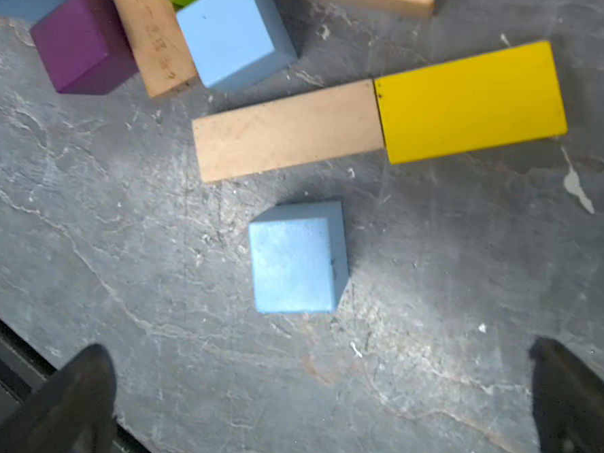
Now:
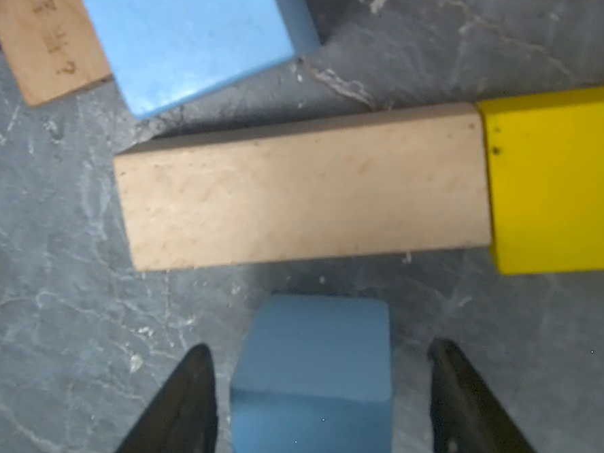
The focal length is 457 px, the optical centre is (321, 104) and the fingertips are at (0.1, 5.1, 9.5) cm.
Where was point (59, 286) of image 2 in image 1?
[156, 213]
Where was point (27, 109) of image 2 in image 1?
[145, 105]
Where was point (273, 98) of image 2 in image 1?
[274, 89]
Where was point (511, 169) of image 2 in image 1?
[388, 105]
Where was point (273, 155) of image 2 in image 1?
[272, 110]
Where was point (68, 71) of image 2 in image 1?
[171, 77]
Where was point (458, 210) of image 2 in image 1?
[365, 130]
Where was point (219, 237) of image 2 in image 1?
[246, 158]
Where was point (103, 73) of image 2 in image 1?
[188, 77]
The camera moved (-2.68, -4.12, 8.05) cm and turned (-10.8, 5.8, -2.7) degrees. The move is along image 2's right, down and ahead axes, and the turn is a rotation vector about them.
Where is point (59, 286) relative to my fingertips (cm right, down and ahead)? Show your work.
In image 1: (156, 213)
Lens distortion: small
With the camera's turn undone = (156, 213) rotated by (10.8, -5.8, 2.7) degrees = (103, 119)
Shift in y = 119 - 286 = -167 px
Pixels from centre = 119 - 104 = 15 px
Depth = (focal length * move down - pixels from centre * move ahead) / shift = (457 * (-4.12) - 15 * 8.05) / (-167) = (-1882.84 - 120.75) / (-167) = -2003.59 / (-167) = 12.0 cm
Right of the camera ~ -6.9 cm
Down from the camera ~ 4.5 cm
Offset = (right, down, depth) - fingertips = (-6.9, 4.5, 12.0) - (0.1, 5.1, 9.5) = (-7.0, -0.6, 2.5) cm
Is that point where the fingertips would close? no
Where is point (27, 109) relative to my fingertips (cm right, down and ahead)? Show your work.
In image 1: (145, 105)
Lens distortion: small
With the camera's turn undone = (145, 105) rotated by (10.8, -5.8, 2.7) degrees = (88, 6)
Shift in y = 6 - 109 = -103 px
Pixels from centre = 6 - 104 = -98 px
Depth = (focal length * move down - pixels from centre * move ahead) / shift = (457 * (-4.12) - (-98) * 8.05) / (-103) = (-1882.84 - (-788.9)) / (-103) = -1093.94 / (-103) = 10.6 cm
Right of the camera = (x - centre x) * depth / focal length = (27 - 321) * 10.6 / 457 = -6.8 cm
Down from the camera = (y - centre y) * depth / focal length = (109 - 104) * 10.6 / 457 = 0.1 cm
Offset = (right, down, depth) - fingertips = (-6.8, 0.1, 10.6) - (0.1, 5.1, 9.5) = (-6.9, -5.0, 1.1) cm
Is that point where the fingertips would close? no
